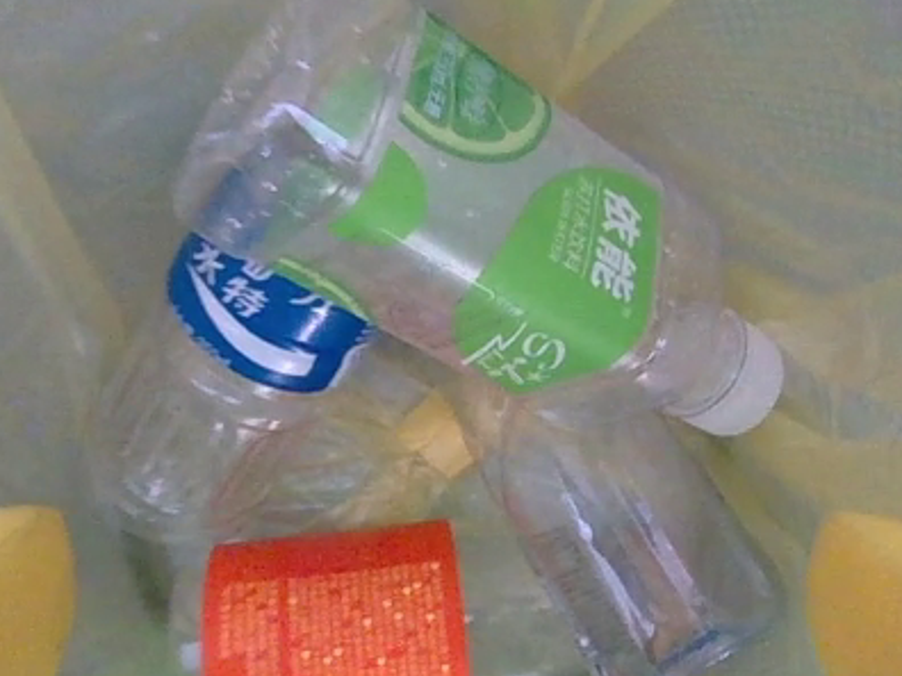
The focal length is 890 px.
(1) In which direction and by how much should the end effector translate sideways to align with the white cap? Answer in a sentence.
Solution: Relative to the jaws, the side-to-side position of the white cap is 3.0in to the right.
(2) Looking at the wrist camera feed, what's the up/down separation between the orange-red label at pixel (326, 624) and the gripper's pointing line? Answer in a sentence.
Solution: In the gripper's frame, the orange-red label at pixel (326, 624) sits relative to its pointing line, up or down, at 5.6in down.
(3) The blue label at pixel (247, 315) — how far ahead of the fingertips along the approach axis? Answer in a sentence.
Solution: To be level with the blue label at pixel (247, 315), the gripper must still advance 5.3in.
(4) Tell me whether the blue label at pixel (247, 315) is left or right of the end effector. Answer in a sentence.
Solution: Aligning the TCP with the blue label at pixel (247, 315) requires a shift to the left.
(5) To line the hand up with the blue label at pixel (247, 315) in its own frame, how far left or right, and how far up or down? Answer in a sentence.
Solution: To center the blue label at pixel (247, 315) on the tool axis, the gripper moves 2.0in to the left and 2.2in down.
